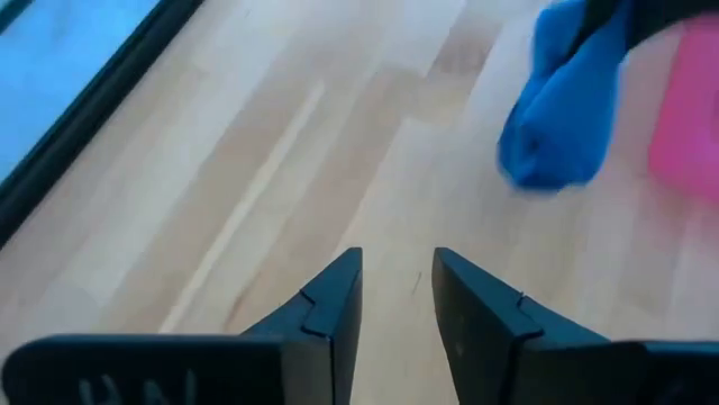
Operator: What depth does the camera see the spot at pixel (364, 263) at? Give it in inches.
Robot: 12.2
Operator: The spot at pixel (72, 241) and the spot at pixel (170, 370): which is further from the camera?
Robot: spot at pixel (72, 241)
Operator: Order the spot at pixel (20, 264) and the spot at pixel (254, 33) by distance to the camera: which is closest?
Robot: spot at pixel (20, 264)
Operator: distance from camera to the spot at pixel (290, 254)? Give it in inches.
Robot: 12.1
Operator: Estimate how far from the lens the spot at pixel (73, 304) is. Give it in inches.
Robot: 11.1
